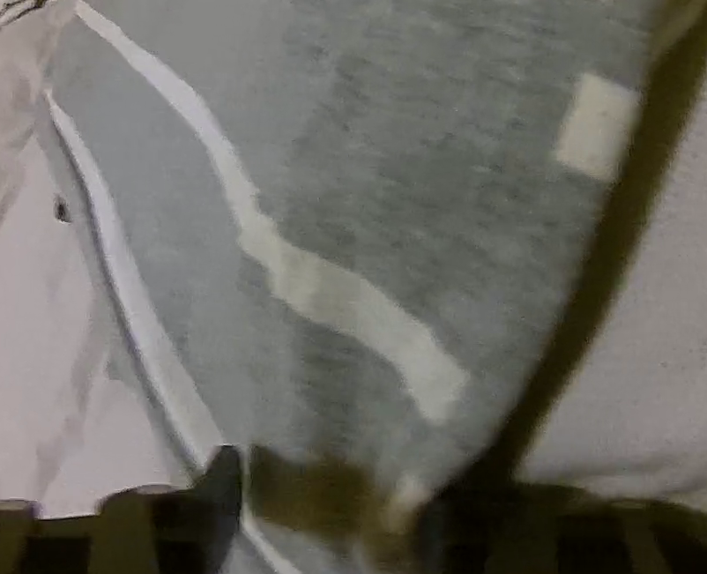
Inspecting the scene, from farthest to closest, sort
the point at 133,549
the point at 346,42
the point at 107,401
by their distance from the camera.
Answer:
the point at 107,401
the point at 346,42
the point at 133,549

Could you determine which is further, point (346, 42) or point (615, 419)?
point (346, 42)

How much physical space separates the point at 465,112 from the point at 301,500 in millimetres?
93

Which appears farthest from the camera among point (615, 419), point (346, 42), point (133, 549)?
point (346, 42)

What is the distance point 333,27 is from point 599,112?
0.087m

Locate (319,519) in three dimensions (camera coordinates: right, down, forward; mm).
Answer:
(-8, 53, 145)

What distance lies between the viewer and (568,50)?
107 millimetres

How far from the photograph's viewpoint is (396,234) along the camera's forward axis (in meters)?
0.140

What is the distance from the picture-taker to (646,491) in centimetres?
9.9

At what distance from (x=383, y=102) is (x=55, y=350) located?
0.881 feet

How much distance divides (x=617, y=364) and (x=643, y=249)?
0.020m

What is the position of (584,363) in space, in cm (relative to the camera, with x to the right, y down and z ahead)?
(4.1, 1.3, 11.1)

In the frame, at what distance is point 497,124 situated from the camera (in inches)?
4.76

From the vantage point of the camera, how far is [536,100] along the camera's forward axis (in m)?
0.114

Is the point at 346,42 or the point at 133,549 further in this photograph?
the point at 346,42

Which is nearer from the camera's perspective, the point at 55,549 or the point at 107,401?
the point at 55,549

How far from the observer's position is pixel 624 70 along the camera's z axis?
0.321ft

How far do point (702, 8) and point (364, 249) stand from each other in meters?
0.087

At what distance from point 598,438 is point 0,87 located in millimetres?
627

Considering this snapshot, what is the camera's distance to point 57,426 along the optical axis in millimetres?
319

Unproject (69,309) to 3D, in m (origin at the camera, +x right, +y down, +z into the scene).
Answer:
(-0.150, 0.011, 0.329)

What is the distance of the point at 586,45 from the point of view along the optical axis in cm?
10.4

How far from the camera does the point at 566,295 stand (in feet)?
0.358
